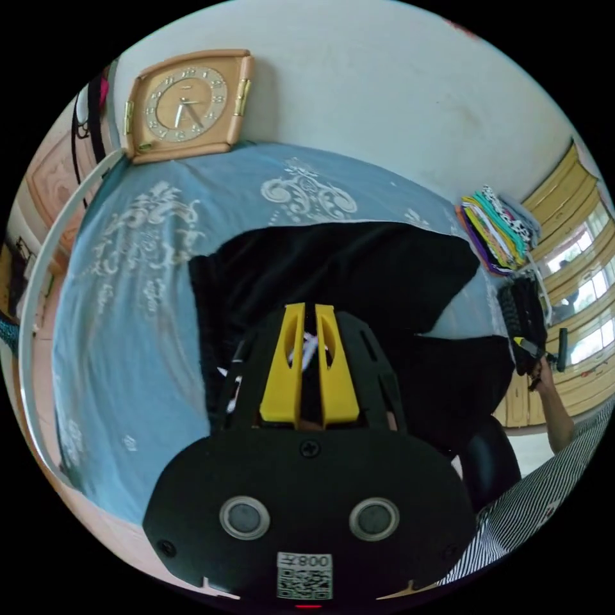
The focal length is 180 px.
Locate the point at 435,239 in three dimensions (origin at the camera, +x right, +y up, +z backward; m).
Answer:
(0.376, 0.217, -0.432)

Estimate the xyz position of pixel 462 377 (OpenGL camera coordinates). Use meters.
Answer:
(0.332, -0.139, -0.290)

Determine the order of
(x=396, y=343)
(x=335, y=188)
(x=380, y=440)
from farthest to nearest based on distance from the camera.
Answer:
(x=335, y=188) → (x=396, y=343) → (x=380, y=440)

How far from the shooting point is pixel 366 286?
288 millimetres

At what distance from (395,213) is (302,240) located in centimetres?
34.8

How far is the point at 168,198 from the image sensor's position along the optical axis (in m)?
0.26

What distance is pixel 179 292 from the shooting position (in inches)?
8.43

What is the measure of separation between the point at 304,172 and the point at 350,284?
34.9cm

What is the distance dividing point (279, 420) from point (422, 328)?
334 mm

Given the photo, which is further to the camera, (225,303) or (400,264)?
(400,264)

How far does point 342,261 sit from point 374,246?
0.10 metres

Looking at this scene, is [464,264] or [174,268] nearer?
[174,268]

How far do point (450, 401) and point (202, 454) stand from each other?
395mm

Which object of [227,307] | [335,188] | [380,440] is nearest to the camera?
[380,440]

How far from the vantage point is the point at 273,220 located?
30.5 cm

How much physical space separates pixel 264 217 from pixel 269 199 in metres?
0.06

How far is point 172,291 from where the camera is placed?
0.21m

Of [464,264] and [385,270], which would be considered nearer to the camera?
[385,270]

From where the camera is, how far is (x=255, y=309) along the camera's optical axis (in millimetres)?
215

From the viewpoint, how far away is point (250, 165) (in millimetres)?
351

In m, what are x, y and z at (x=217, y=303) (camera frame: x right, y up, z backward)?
(-0.110, 0.010, -0.201)

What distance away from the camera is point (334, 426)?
0.200ft

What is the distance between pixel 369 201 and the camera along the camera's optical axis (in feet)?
1.36
